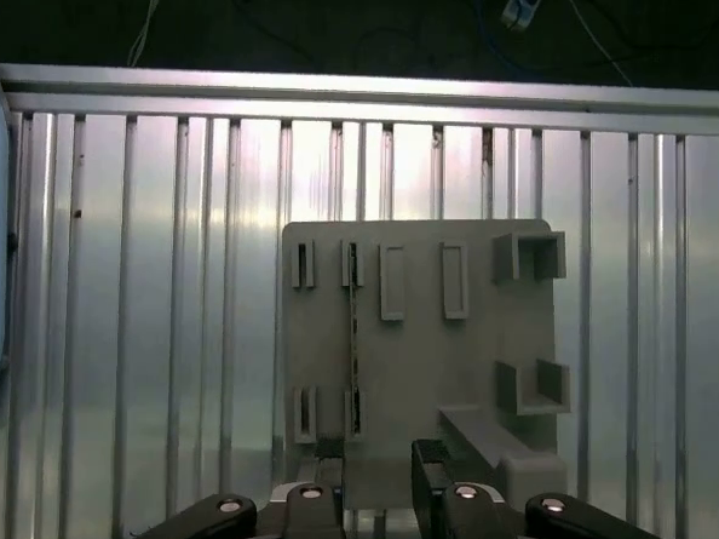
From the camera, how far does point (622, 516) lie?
373 mm

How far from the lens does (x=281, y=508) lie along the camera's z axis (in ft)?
0.358

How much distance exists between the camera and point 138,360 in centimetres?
35.7

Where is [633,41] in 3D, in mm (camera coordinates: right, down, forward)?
(723, -600, 1274)

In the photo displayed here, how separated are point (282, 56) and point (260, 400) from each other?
1.066 metres

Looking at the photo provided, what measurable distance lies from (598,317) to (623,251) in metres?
0.057

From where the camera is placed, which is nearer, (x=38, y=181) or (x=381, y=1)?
(x=38, y=181)

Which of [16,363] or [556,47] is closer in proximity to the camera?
[16,363]

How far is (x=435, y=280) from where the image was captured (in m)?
0.365

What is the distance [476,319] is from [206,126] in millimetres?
255

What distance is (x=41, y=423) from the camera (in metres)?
0.351

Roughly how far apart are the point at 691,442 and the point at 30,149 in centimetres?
56.7

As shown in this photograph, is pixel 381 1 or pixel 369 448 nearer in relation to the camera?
pixel 369 448

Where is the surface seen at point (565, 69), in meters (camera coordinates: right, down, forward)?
(0.537, -0.520, 1.255)

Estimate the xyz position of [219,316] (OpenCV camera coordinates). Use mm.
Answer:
(-106, 36, 363)

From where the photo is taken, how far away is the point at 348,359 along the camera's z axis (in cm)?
35.9

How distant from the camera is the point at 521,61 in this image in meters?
1.248

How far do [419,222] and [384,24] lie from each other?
1047 millimetres

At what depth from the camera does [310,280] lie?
1.110ft

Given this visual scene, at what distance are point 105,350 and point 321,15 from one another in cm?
112.4

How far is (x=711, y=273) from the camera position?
0.388m
